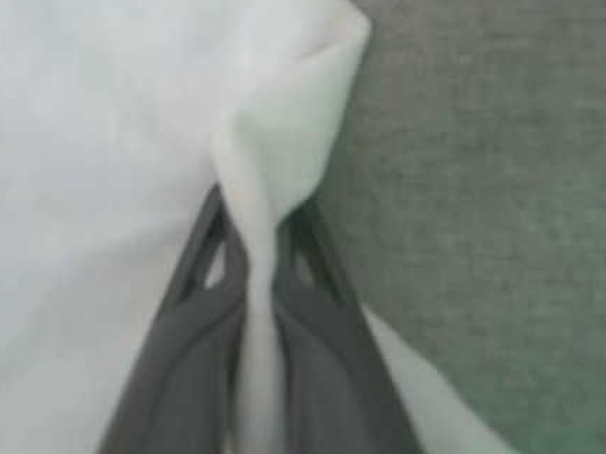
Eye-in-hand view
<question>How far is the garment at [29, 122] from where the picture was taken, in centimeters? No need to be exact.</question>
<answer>Approximately 9 cm</answer>
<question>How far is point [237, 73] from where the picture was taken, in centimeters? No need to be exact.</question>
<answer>Approximately 9 cm</answer>
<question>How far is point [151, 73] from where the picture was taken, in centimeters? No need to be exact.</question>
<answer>Approximately 9 cm</answer>
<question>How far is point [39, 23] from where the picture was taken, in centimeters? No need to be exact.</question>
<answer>Approximately 9 cm</answer>
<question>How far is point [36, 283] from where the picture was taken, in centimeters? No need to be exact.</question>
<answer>Approximately 9 cm</answer>
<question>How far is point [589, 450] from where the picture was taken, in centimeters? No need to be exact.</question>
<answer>Approximately 10 cm</answer>
